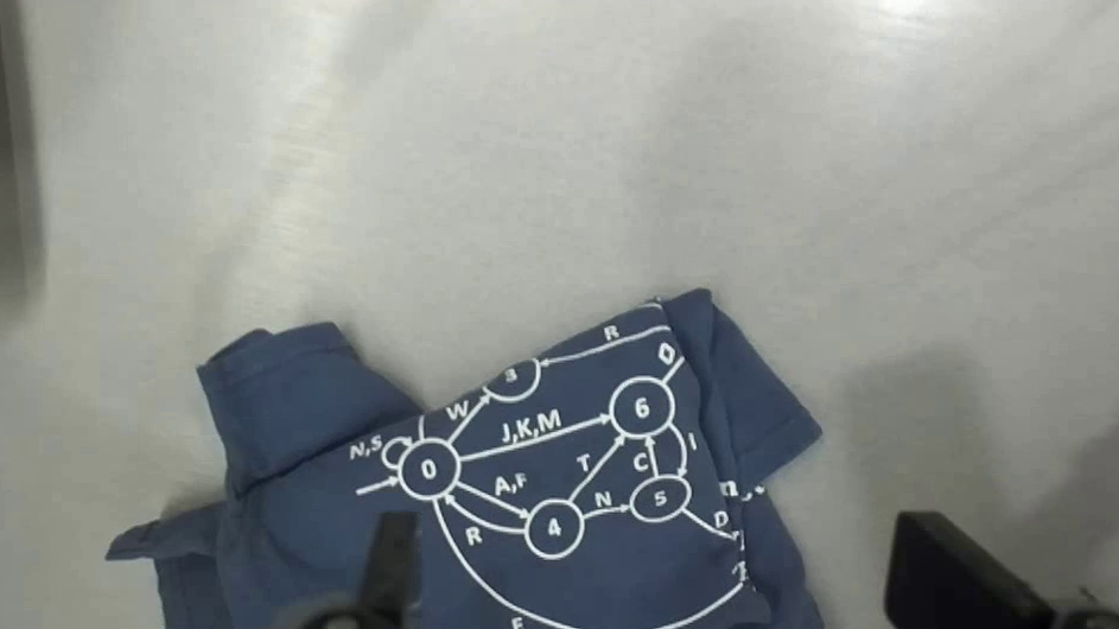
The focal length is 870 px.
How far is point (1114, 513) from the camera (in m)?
0.411
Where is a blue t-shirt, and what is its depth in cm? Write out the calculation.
Position in the image: (614, 588)
Edge pixels: (113, 558), (768, 500)
Span in pixels = √((768 - 113)² + (558 - 500)²) = 658 px
True span ≈ 31.3 cm
Distance from the camera = focal length × true span / span in pixels = 870 × 31.3 / 658 = 41.4 cm
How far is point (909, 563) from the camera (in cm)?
15.1
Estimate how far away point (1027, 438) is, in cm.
40.9
